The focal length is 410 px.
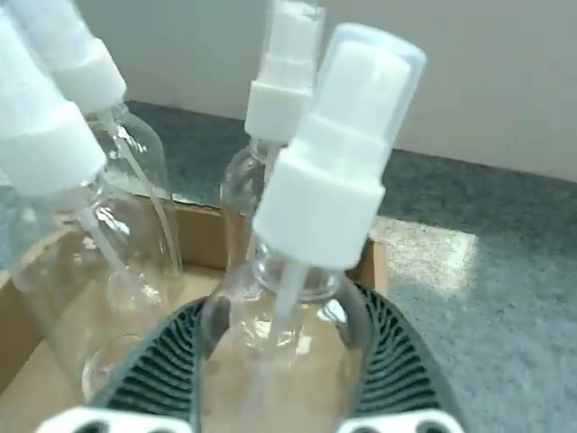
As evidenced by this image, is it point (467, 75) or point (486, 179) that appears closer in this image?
point (467, 75)

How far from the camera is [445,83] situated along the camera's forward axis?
1.020 feet

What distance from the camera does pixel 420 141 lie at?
345 millimetres

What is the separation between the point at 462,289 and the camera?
23.4cm

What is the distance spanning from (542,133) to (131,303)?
32.1 cm

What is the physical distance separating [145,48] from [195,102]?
0.057 metres

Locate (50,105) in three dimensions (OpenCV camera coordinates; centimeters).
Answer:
(-5.8, -2.6, 9.5)

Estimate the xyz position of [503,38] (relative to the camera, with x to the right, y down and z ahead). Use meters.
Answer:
(0.143, -0.125, 0.284)

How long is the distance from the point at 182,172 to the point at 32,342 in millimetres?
150

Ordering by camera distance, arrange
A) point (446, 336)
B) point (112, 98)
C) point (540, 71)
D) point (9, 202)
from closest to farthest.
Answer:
point (112, 98) → point (446, 336) → point (9, 202) → point (540, 71)

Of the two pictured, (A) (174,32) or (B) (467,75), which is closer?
(B) (467,75)

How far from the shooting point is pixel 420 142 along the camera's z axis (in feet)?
1.135

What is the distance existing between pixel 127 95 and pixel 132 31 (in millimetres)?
60

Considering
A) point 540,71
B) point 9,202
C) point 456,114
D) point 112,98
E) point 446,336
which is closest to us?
point 112,98

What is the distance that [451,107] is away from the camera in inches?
12.67

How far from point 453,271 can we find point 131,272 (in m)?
0.185

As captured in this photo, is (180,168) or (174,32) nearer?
(180,168)

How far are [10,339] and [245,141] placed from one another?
0.220m

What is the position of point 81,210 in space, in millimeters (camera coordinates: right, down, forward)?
(-59, -2, 111)

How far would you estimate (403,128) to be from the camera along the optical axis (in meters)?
0.341

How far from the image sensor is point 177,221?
0.210m

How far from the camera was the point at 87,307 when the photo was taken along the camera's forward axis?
127mm

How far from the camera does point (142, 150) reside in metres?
0.160
